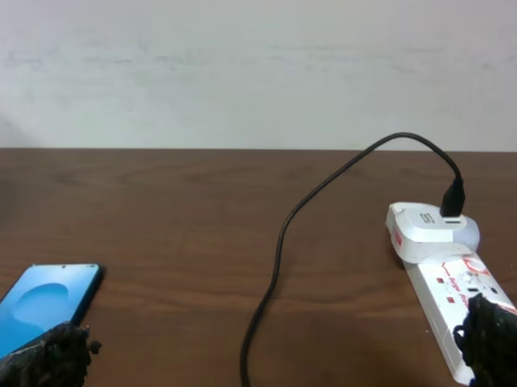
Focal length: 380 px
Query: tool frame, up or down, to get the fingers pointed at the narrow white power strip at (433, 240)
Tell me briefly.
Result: Move the gripper down.
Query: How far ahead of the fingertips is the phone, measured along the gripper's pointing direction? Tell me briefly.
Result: I'd say 18.9 centimeters.
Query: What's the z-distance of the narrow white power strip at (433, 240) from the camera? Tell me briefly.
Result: About 31.9 centimeters.
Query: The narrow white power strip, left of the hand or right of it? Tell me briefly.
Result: Right, judging by the image.
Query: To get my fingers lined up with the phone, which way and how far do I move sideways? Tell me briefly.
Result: 18.5 centimeters left, approximately.
